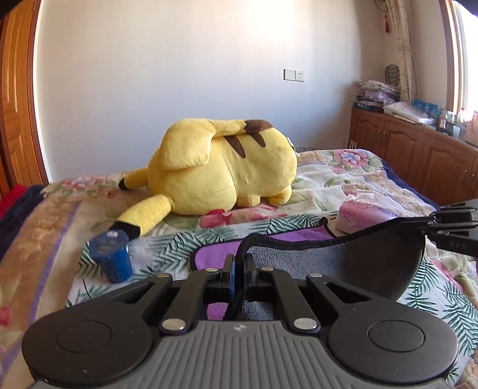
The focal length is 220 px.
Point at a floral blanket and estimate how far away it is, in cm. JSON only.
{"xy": [344, 176], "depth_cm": 73.4}
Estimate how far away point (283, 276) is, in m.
0.096
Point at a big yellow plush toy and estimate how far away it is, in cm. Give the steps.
Location: (227, 168)
Opposite edges: (186, 118), (208, 213)
Apparent span = sqrt((208 - 186)^2 + (213 - 118)^2) = 98 px
Real span: about 21.9 cm
Distance from the camera = focal length * real span / apparent span = 220 * 21.9 / 98 = 49.2 cm
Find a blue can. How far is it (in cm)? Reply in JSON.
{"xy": [112, 257], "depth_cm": 26.4}
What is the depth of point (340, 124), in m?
1.589
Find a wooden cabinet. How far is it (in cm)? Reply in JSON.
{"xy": [418, 156], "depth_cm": 102.3}
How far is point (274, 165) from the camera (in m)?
0.517
